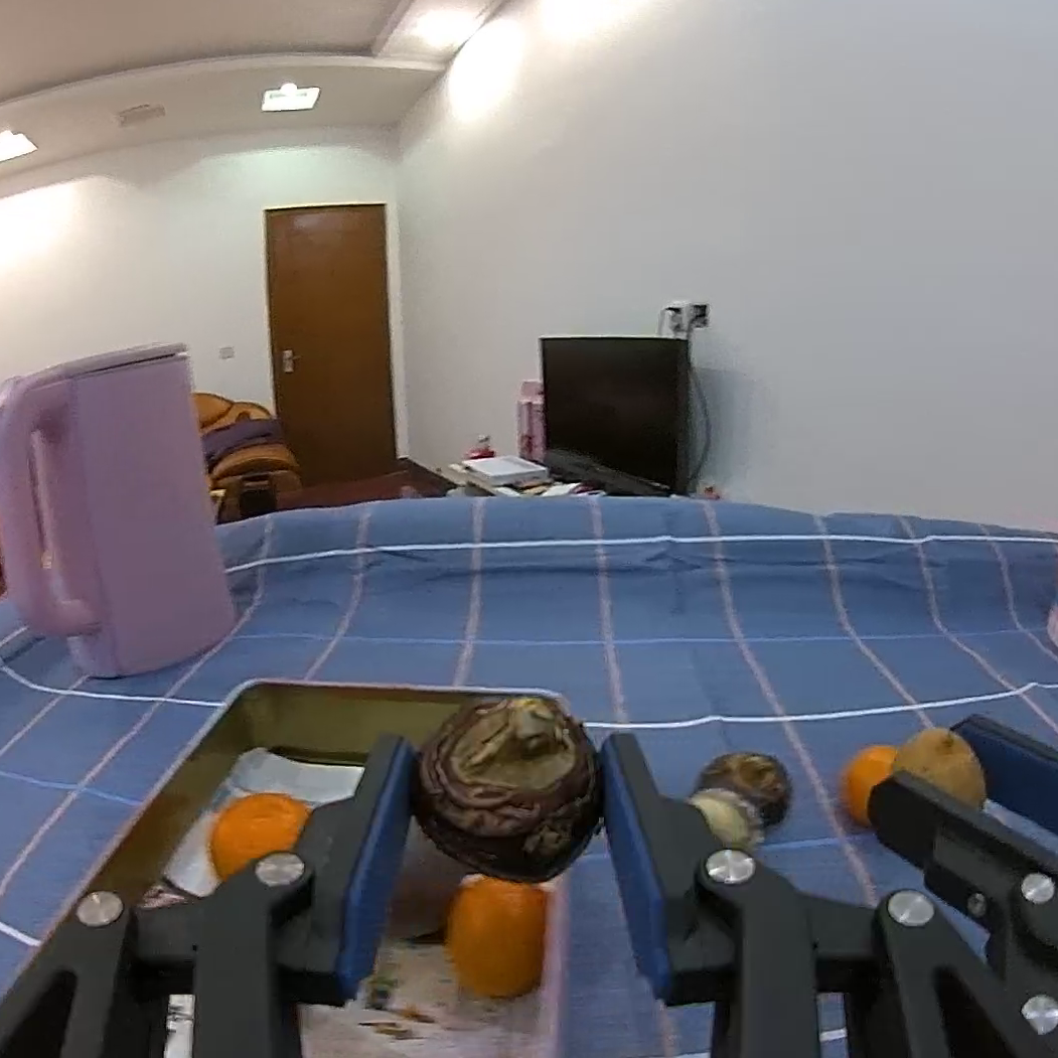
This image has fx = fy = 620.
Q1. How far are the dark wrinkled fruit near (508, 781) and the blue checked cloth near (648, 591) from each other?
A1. 333 millimeters

